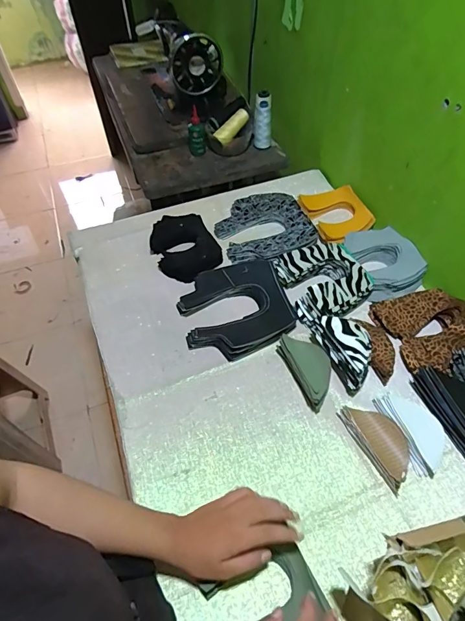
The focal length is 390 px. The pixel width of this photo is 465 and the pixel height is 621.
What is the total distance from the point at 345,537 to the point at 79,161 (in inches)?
94.89

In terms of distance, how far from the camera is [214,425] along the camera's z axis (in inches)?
23.32

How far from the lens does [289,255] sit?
73.7 centimetres

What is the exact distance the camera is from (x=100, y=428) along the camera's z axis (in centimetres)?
134.8

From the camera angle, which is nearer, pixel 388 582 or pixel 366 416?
pixel 388 582

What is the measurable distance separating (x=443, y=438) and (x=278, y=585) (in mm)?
298

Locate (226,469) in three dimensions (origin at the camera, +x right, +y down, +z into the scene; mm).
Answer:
(-8, 224, 554)

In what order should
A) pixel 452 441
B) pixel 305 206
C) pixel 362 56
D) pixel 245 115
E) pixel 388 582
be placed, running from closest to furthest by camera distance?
pixel 388 582 → pixel 452 441 → pixel 362 56 → pixel 305 206 → pixel 245 115

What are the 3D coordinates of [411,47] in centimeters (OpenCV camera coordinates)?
(27.4, -40.1, 60.2)

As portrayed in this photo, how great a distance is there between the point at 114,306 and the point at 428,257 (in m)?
0.582

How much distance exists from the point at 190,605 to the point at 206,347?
352 millimetres

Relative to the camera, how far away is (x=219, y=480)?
54.6 cm

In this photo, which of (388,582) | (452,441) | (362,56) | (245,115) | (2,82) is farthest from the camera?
(2,82)

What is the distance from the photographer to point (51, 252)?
6.176 feet

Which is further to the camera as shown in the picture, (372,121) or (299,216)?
(299,216)

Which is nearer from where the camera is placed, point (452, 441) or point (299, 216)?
point (452, 441)

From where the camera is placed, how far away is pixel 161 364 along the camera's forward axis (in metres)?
0.658

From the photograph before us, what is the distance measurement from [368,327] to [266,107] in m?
0.626

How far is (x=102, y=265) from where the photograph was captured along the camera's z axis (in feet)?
2.649

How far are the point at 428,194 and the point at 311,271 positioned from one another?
232 mm

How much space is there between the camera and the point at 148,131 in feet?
3.653

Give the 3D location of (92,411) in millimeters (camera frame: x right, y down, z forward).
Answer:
(-488, 352, 1379)

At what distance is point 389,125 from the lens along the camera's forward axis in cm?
69.9
